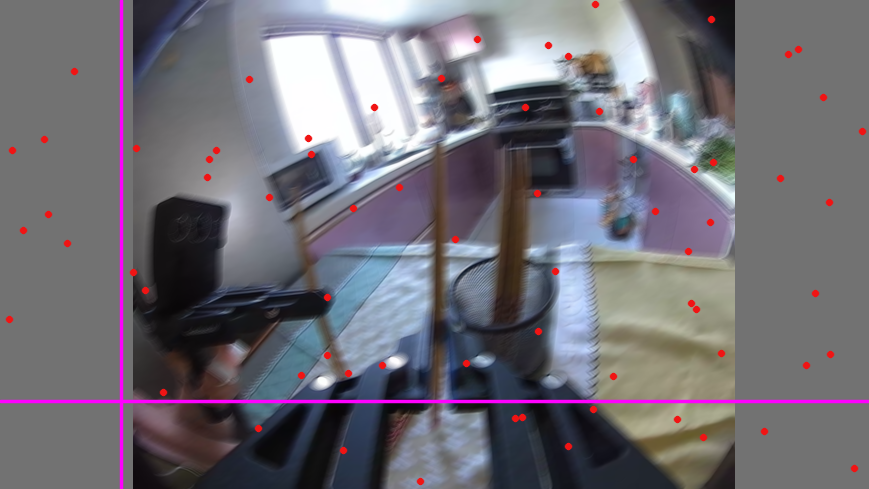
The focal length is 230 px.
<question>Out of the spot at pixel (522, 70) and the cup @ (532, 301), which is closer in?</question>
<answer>cup @ (532, 301)</answer>
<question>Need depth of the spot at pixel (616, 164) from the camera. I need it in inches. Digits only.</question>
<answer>58.3</answer>
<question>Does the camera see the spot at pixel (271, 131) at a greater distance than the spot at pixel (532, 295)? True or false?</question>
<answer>True.</answer>
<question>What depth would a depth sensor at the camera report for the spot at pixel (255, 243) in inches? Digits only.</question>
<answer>18.2</answer>
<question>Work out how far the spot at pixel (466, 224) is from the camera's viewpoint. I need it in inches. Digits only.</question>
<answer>68.3</answer>
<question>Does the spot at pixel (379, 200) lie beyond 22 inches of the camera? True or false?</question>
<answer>True.</answer>
